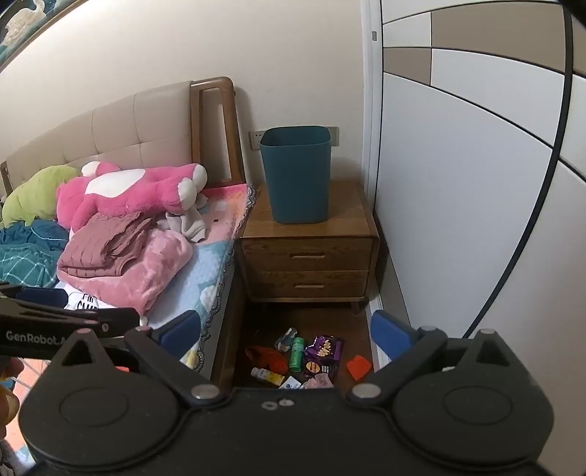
far object the spot at column 126, row 238 vs the spot at column 273, row 336 = The spot at column 273, row 336
the spot at column 230, row 238 camera distance = 0.913 metres
camera range to the spot at column 222, row 102 = 0.902 metres
camera range to the spot at column 204, row 203 = 1.035 metres
distance camera to the spot at column 278, row 104 = 0.973 metres
distance camera to the spot at column 315, row 363 = 0.989 metres
